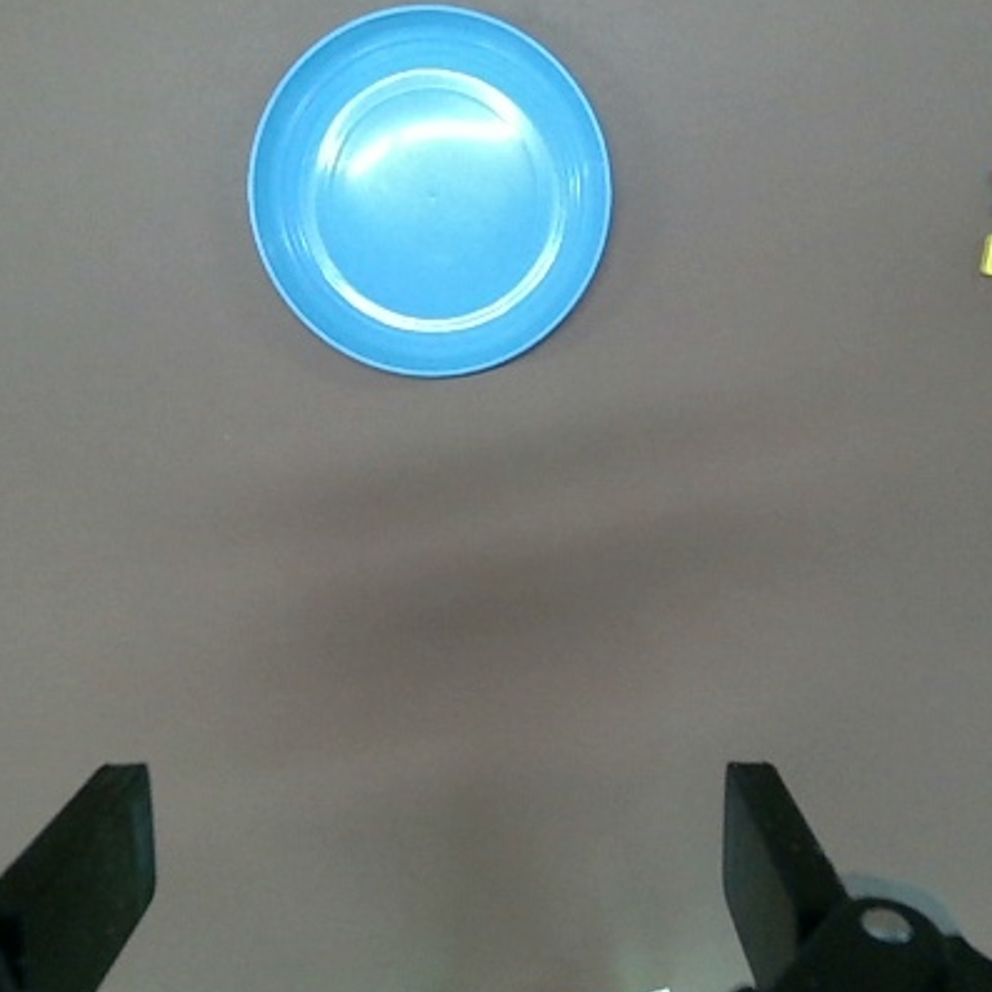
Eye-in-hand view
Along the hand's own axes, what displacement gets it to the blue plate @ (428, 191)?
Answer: 0.032 metres to the left, 0.156 metres up, 0.395 metres forward.
